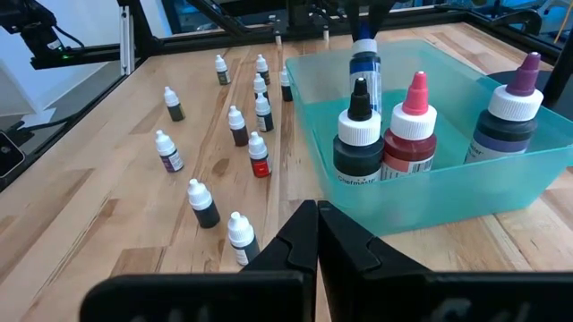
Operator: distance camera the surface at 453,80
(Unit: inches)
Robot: 12.6 in
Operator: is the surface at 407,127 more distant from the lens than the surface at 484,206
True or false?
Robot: False
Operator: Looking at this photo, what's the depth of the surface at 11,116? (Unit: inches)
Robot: 86.8 in
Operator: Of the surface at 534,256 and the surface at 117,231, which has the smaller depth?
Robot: The surface at 534,256
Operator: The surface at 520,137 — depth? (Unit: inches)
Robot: 7.4 in
